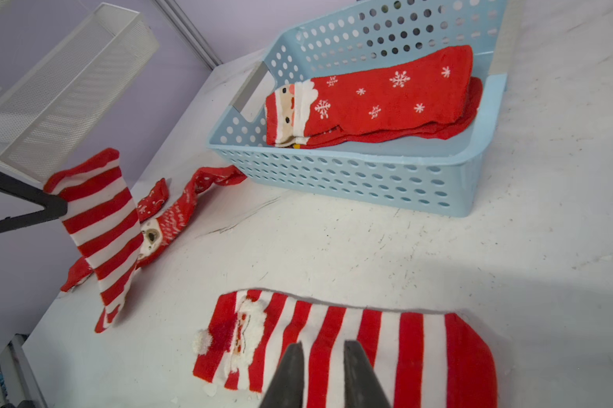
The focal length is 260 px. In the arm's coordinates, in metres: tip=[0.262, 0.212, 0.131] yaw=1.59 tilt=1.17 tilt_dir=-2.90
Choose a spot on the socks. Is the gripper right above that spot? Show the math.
Socks: at (418, 355)
Going straight down, the gripper lands at: (396, 386)
Gap right in the picture ≈ 0.016 m
Gap up in the picture ≈ 0.016 m
Picture right, in the arm's axes = (cos(yaw), sin(yaw)) = (cos(1.59), sin(1.59)) = (-0.019, 1.000)
Picture up, in the arm's axes = (-sin(yaw), cos(yaw)) = (-1.000, -0.019)
Move = gap right × picture right + gap up × picture up = 0.016 × (-0.019, 1.000) + 0.016 × (-1.000, -0.019) = (-0.016, 0.016) m
Target = tip + move = (0.262, 0.212) + (-0.016, 0.016) = (0.246, 0.228) m
Distance to move = √((-0.016)² + 0.016²) = 0.023 m
Lined up (within 0.02 m)? 0.023 ≥ 0.02, so no
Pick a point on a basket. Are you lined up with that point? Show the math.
Basket: at (335, 175)
Going straight down, the gripper lands at: (396, 386)
Gap right in the picture ≈ -0.019 m
Gap up in the picture ≈ 0.145 m
Picture right, in the arm's axes = (cos(yaw), sin(yaw)) = (cos(1.59), sin(1.59)) = (-0.019, 1.000)
Picture up, in the arm's axes = (-sin(yaw), cos(yaw)) = (-1.000, -0.019)
Move = gap right × picture right + gap up × picture up = -0.019 × (-0.019, 1.000) + 0.145 × (-1.000, -0.019) = (-0.145, -0.022) m
Target = tip + move = (0.262, 0.212) + (-0.145, -0.022) = (0.117, 0.190) m
Distance to move = √((-0.145)² + (-0.022)²) = 0.147 m
Lined up (within 0.02 m)? 0.147 ≥ 0.02, so no
